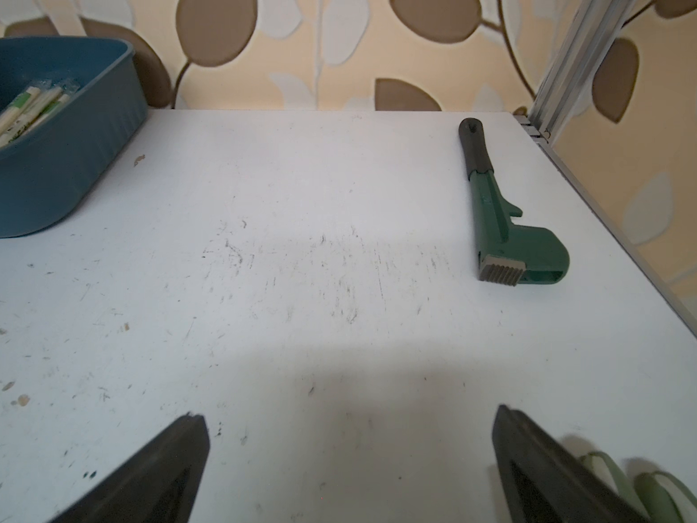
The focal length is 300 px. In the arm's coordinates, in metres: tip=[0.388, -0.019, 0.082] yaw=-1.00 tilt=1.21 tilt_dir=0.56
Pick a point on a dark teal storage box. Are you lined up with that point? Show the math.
Dark teal storage box: pixel (0, 194)
Where the gripper would land, going straight down: (340, 478)
Gap right in the image ≈ -0.239 m
Gap up in the image ≈ 0.142 m
Image right, in the arm's axes = (cos(yaw), sin(yaw)) = (cos(-1.00), sin(-1.00)) = (0.540, -0.841)
Image up, in the arm's axes = (-sin(yaw), cos(yaw)) = (0.841, 0.540)
Move = gap right × image right + gap up × image up = -0.239 × (0.540, -0.841) + 0.142 × (0.841, 0.540) = (-0.010, 0.278) m
Target = tip + move = (0.388, -0.019) + (-0.010, 0.278) = (0.378, 0.259) m
Length of the move = √((-0.010)² + 0.278²) = 0.278 m
Lined up (within 0.02 m)? 0.278 ≥ 0.02, so no
